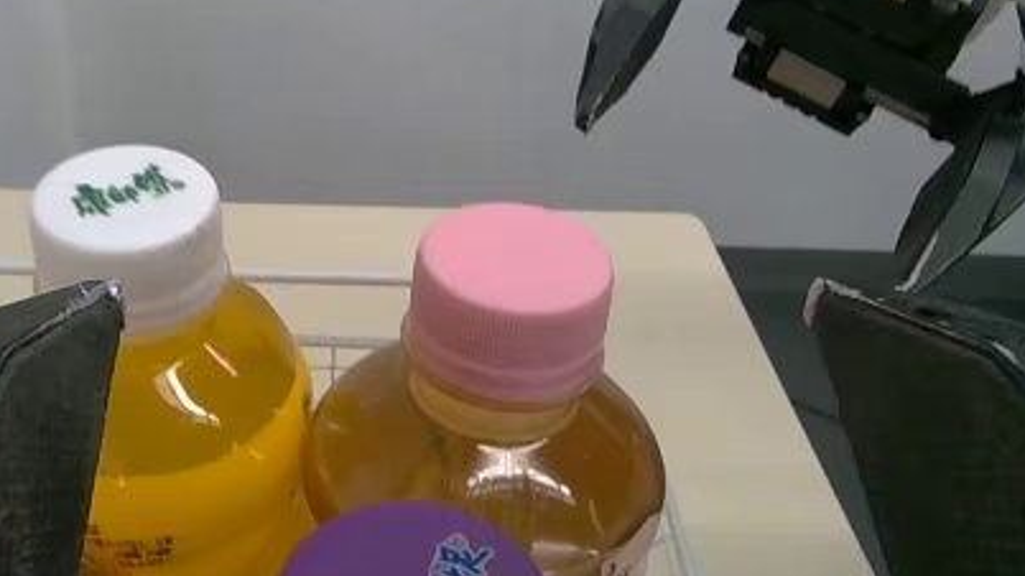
open gripper how much for the pink cap?
Somewhere near 1.2 inches.
Where along the depth axis is the pink cap, counting from the camera?
About 6.0 inches.
